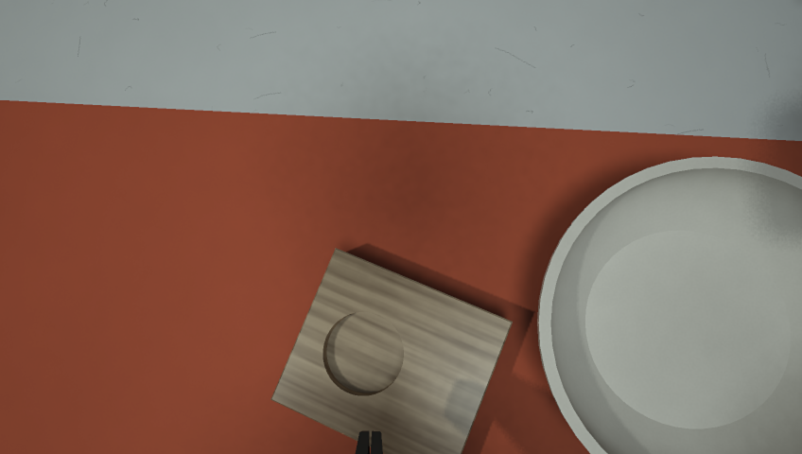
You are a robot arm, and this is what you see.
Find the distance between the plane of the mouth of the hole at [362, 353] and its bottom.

0.006 m

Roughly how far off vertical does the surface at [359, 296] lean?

90 deg

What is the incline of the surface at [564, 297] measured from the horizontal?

45 deg

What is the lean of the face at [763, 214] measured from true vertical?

42 deg

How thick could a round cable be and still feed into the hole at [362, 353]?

0.029 m

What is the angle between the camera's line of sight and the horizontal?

80 deg

